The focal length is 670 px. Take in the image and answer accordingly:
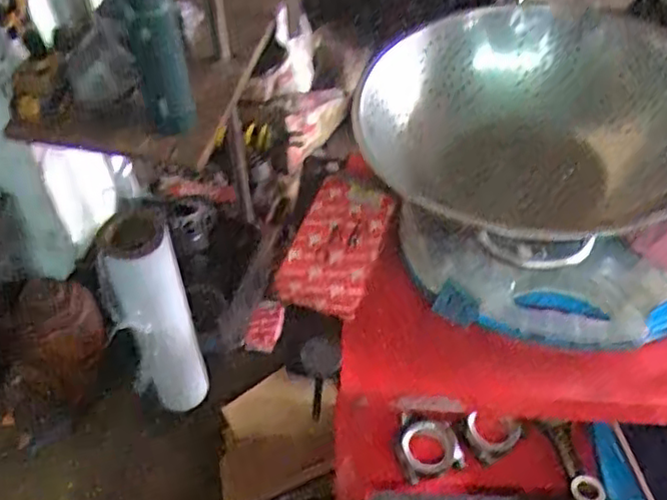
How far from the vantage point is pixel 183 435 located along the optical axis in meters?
1.433

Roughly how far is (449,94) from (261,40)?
0.617 m

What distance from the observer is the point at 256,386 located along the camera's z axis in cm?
143.6

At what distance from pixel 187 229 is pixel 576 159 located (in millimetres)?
854

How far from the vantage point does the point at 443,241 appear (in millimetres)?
678

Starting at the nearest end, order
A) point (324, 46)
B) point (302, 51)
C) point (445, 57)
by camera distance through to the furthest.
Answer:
point (445, 57) → point (302, 51) → point (324, 46)

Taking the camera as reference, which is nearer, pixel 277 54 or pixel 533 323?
pixel 533 323

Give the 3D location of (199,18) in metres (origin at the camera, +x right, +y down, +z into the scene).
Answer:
(-0.244, -0.423, 1.229)

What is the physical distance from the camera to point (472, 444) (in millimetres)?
955

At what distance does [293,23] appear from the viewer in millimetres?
1397

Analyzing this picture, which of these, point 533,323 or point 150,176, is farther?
point 150,176

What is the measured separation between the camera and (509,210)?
723 millimetres

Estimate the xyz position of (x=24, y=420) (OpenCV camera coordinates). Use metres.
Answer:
(-0.623, 0.344, 1.359)

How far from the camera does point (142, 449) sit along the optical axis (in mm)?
1416

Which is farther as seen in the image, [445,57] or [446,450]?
[446,450]

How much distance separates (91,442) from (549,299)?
1075 millimetres

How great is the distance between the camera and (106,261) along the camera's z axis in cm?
109.9

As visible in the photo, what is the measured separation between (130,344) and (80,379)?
18.6cm

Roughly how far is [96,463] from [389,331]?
0.982m

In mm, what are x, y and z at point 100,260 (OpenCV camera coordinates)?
(-381, 17, 1104)

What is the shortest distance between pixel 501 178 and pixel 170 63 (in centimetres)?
71.4

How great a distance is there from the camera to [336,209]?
2.464 feet

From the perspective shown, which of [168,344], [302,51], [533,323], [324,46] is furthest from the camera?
[324,46]
